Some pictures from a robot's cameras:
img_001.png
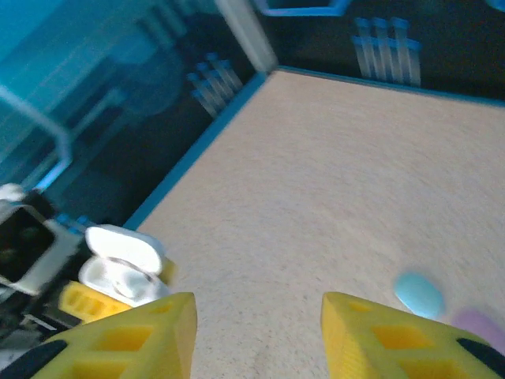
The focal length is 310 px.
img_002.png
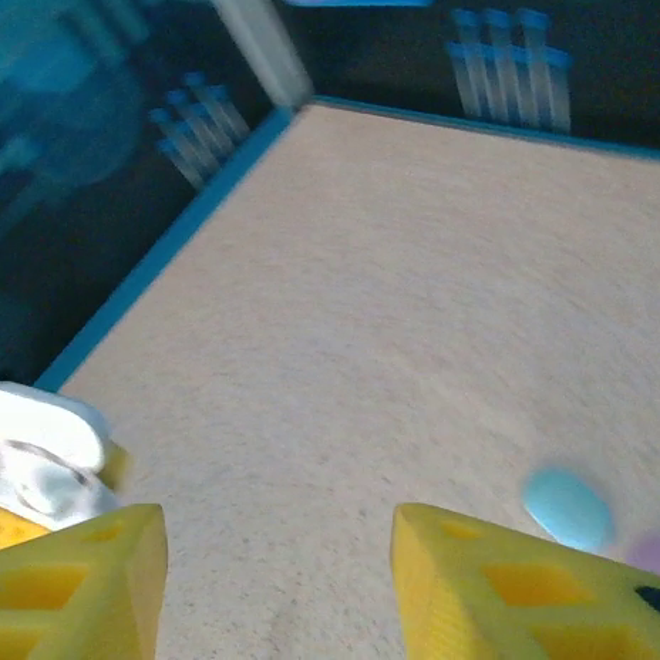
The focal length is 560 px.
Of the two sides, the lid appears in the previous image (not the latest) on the left.
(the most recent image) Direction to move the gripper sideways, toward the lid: left.
